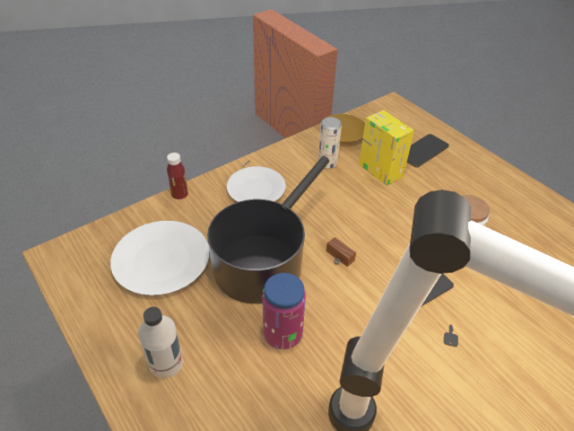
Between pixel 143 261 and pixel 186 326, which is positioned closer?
pixel 186 326

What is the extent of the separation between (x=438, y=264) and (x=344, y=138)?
3.173ft

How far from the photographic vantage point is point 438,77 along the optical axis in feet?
11.650

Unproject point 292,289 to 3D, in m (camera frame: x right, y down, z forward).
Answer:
(0.010, 0.132, 0.918)

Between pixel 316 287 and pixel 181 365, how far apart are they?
0.320 metres

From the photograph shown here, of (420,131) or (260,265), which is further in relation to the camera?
(420,131)

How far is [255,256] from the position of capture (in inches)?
45.63

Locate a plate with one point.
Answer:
(256, 184)

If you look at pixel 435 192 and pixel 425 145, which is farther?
pixel 425 145

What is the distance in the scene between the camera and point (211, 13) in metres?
4.096

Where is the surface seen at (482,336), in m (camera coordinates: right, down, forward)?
(0.390, 0.241, 1.030)

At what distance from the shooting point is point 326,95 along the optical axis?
264.8cm

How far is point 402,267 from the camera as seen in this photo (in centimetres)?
60.2

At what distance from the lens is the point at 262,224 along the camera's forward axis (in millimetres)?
1180

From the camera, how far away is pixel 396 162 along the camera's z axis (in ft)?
4.270

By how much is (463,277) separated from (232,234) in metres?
0.521

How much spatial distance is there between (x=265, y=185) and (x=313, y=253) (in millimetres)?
253

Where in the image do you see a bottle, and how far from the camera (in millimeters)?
(177, 177), 1239 millimeters

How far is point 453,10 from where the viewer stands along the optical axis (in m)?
4.336
